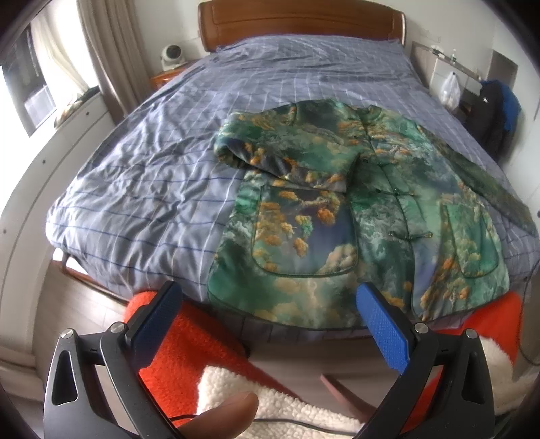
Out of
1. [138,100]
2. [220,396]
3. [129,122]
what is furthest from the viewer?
[138,100]

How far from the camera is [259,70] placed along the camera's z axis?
820 millimetres

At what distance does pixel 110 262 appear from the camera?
0.309 metres

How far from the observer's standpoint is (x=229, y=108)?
57.8 centimetres

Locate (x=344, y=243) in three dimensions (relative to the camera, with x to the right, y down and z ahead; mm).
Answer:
(100, 26, 261)

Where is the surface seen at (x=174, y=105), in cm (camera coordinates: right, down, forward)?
(-35.1, -44.2, 63.6)

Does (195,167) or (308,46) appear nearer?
(195,167)

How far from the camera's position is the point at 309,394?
21.65 inches

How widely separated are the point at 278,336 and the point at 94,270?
42.2cm

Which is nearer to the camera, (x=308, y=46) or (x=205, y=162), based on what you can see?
(x=205, y=162)

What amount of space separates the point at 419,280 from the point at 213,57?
1735 millimetres

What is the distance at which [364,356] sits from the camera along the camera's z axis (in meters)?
0.604

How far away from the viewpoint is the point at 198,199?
1.246 ft

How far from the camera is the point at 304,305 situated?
0.798ft

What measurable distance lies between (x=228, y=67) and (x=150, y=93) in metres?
1.383

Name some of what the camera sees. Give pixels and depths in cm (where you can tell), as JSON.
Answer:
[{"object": "headboard", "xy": [300, 17]}, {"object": "bed", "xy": [162, 175], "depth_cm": 42.9}, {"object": "jacket", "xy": [354, 202], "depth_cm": 30.3}]

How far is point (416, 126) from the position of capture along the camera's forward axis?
441 millimetres

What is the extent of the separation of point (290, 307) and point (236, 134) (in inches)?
12.10
